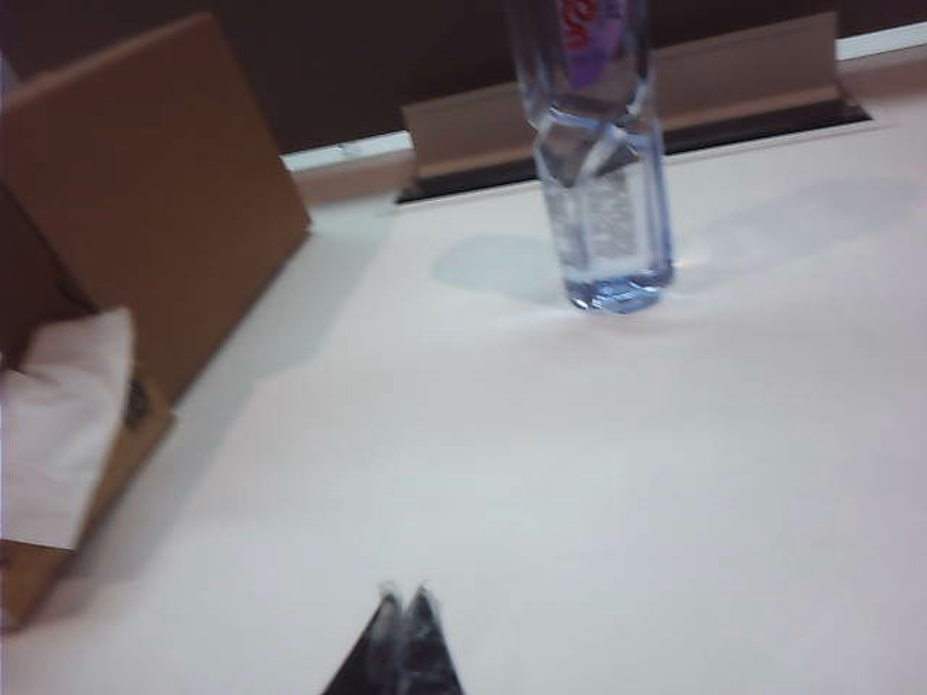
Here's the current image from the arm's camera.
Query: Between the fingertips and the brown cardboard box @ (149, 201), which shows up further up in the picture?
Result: the brown cardboard box @ (149, 201)
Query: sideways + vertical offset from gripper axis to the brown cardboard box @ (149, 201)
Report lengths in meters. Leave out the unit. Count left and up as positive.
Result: (0.191, -0.053)
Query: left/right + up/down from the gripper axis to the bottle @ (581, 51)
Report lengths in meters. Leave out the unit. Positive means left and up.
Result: (-0.051, 0.041)
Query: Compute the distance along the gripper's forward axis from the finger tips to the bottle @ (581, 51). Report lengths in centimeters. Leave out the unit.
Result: 24.6
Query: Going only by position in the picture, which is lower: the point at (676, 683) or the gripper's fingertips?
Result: the point at (676, 683)
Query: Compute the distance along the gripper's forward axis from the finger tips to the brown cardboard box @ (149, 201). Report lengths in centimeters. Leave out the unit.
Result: 31.8
